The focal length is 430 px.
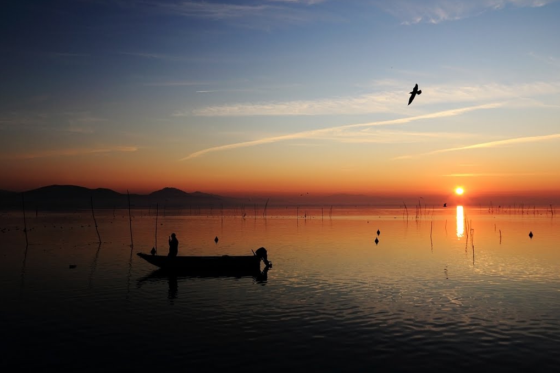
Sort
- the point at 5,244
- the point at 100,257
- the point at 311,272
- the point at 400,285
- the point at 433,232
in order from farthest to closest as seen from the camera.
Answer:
the point at 433,232, the point at 5,244, the point at 100,257, the point at 311,272, the point at 400,285

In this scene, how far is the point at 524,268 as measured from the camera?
1444 inches

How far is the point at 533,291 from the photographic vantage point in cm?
2701

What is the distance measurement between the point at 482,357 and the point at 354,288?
1264 cm

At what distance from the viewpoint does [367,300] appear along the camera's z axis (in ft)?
81.0

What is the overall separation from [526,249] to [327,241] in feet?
79.8

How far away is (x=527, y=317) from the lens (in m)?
21.0

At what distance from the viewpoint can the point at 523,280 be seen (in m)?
31.0

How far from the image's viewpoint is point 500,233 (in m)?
74.6

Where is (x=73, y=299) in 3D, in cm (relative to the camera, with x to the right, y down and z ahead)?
(-1178, 644, 2462)

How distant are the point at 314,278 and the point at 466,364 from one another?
16883 millimetres

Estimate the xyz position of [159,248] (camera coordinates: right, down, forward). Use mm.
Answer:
(-14637, 7498, 52396)

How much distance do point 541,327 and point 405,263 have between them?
20.5 metres

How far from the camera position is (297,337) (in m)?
17.8

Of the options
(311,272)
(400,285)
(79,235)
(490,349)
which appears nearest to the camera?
(490,349)

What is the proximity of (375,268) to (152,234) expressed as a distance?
44330mm

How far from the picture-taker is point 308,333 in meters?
18.4

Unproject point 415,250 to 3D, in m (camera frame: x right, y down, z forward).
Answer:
(15.89, 7.54, 50.45)

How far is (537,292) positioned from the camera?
26821mm

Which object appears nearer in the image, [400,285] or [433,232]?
[400,285]

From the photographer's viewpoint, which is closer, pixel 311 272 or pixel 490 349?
pixel 490 349

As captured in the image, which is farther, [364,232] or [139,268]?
[364,232]

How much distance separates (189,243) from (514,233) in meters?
56.4
